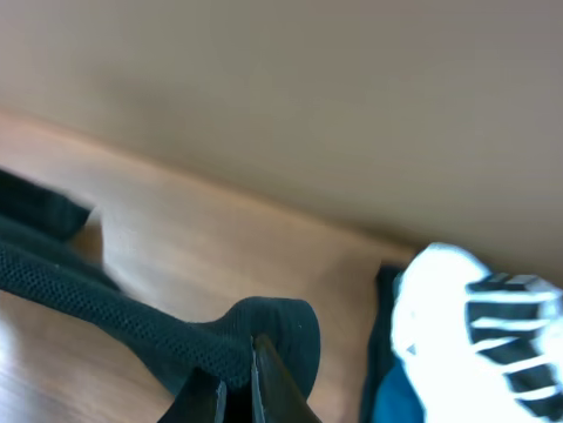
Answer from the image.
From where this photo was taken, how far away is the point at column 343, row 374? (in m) 0.50 meters
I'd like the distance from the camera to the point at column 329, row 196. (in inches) 23 inches
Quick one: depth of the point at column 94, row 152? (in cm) 66 centimeters
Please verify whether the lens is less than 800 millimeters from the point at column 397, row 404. yes
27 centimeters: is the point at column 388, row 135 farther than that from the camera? yes
